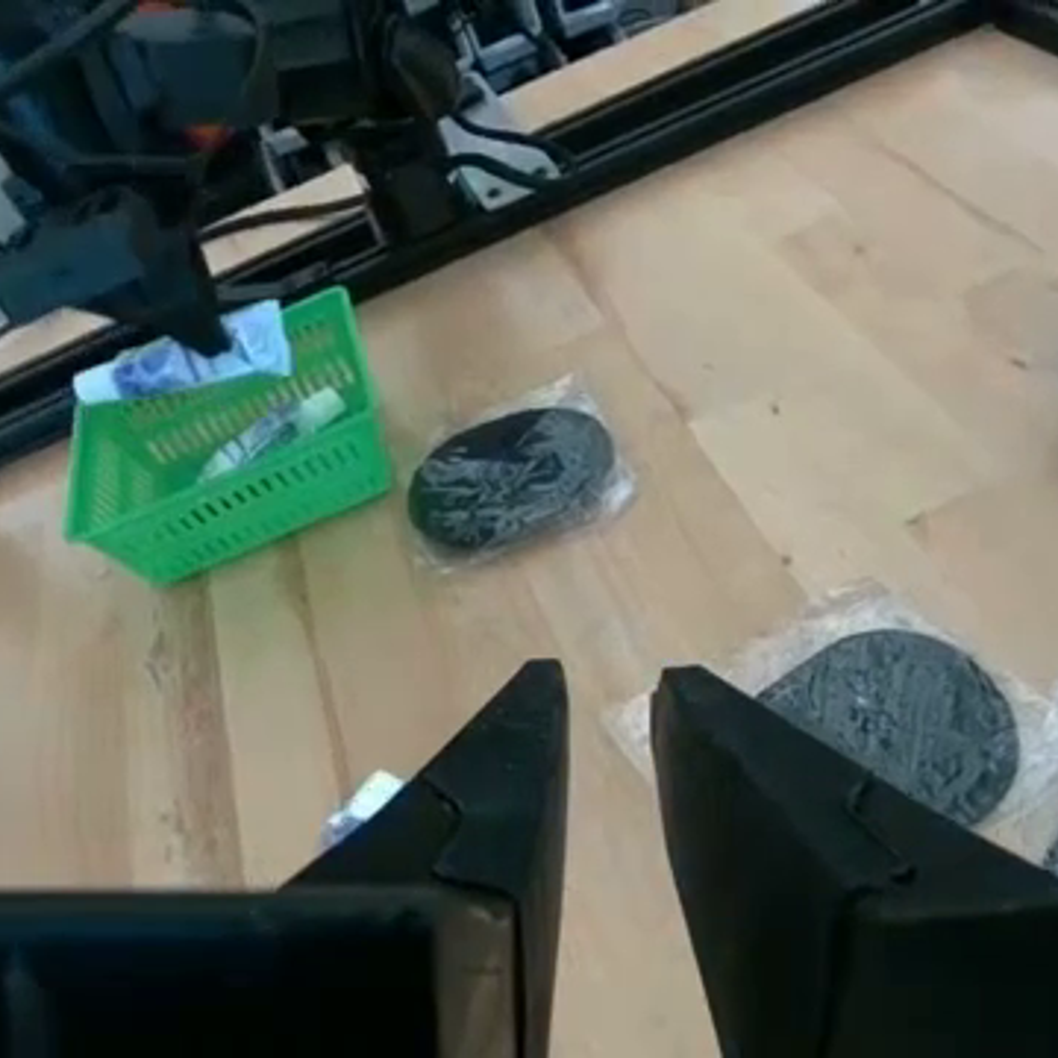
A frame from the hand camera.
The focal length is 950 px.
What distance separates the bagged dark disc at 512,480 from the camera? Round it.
43 centimeters
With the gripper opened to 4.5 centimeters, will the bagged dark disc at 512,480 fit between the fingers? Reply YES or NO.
NO
